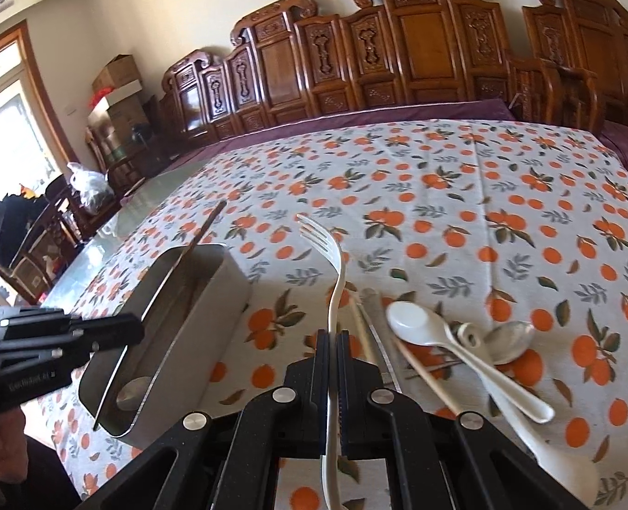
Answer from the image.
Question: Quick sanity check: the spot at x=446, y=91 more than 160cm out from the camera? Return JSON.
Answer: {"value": false}

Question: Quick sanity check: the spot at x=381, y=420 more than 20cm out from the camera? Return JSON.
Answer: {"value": false}

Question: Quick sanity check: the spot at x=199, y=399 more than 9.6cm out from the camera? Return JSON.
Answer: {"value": true}

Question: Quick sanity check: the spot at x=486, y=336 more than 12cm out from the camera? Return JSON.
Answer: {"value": true}

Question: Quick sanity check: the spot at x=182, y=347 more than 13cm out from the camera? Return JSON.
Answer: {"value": true}

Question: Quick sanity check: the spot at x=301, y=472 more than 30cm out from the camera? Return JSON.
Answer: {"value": false}

